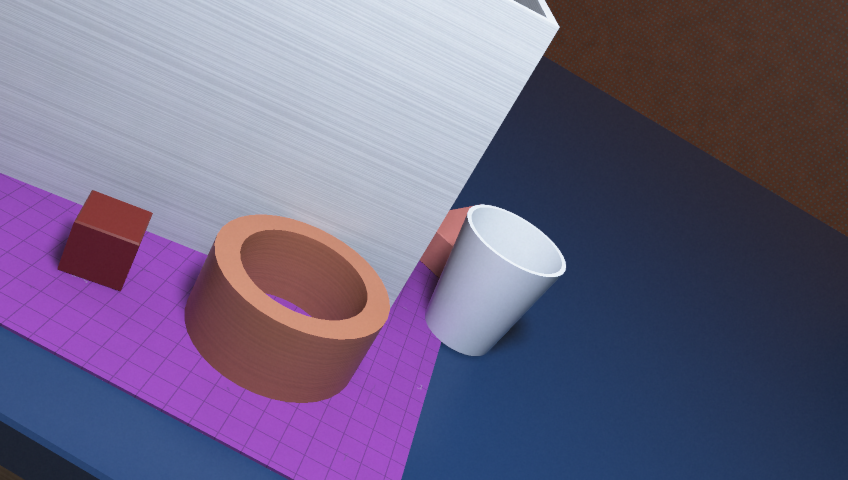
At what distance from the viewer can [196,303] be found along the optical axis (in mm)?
455

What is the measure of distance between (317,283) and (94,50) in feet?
0.593

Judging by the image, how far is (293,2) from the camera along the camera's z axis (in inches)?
17.57

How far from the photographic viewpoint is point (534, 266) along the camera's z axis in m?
0.587

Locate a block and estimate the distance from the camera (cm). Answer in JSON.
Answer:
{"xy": [104, 240], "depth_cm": 44.1}

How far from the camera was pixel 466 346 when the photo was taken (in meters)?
0.568

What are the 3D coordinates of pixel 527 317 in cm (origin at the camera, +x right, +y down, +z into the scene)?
(8.1, 6.0, 66.1)

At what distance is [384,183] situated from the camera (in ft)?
1.647

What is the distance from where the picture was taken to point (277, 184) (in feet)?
1.642

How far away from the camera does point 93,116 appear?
47.6 cm

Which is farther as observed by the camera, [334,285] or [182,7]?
[334,285]

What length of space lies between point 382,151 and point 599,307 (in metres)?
0.323

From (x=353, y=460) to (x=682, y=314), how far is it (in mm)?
472

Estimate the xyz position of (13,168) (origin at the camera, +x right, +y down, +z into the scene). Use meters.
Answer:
(-0.237, -0.041, 0.491)

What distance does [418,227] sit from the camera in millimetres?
518

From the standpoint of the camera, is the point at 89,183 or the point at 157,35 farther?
the point at 89,183

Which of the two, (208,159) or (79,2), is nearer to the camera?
(79,2)

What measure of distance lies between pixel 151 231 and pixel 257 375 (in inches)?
5.18
